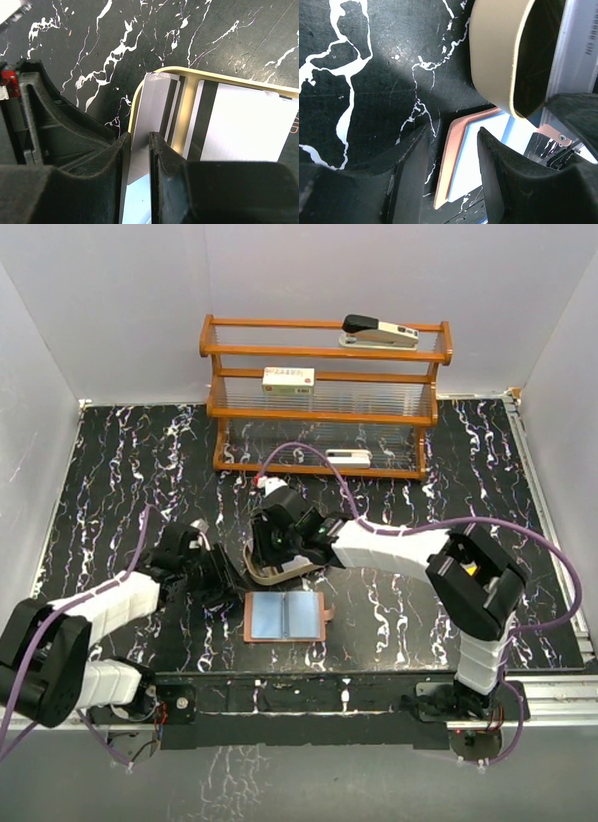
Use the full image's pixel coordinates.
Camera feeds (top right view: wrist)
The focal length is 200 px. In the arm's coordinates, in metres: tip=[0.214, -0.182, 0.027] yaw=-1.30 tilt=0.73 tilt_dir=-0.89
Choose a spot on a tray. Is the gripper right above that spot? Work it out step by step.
Tray: at (497, 46)
Going straight down, the gripper lands at: (441, 121)
Gap right in the image ≈ 0.013 m
Gap up in the image ≈ 0.065 m
Image right, in the arm's axes = (cos(yaw), sin(yaw)) = (cos(-1.30), sin(-1.30)) = (0.267, -0.964)
Image up, in the arm's axes = (-sin(yaw), cos(yaw)) = (0.964, 0.267)
Move = gap right * image right + gap up * image up = 0.013 * (0.267, -0.964) + 0.065 * (0.964, 0.267) = (0.066, 0.005) m
Target = tip + move = (0.214, -0.182) + (0.066, 0.005) = (0.280, -0.177) m
Distance to move = sqrt(0.066^2 + 0.005^2) = 0.066 m
Lined up (within 0.02 m)? 0.066 >= 0.02, so no
